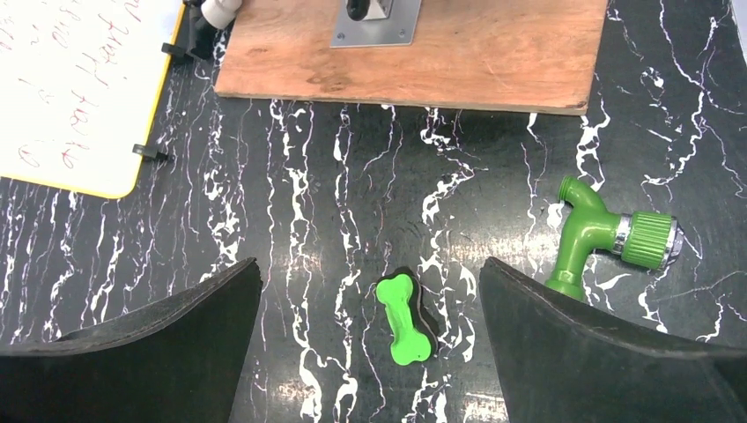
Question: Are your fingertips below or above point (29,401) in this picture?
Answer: The fingertips appear above point (29,401) in the picture.

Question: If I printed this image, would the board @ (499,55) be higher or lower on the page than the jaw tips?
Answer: The board @ (499,55) is higher in the image.

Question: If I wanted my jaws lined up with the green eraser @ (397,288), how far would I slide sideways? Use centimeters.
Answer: Roughly 2.9 cm to the right for the green eraser @ (397,288).

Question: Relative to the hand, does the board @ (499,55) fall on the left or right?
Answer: Pretty sure it's right.

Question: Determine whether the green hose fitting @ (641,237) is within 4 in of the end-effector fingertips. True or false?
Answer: False

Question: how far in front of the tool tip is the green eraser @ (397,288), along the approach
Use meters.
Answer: It's 0.081 m.

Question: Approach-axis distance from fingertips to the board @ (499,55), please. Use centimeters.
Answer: Roughly 25.0 cm.

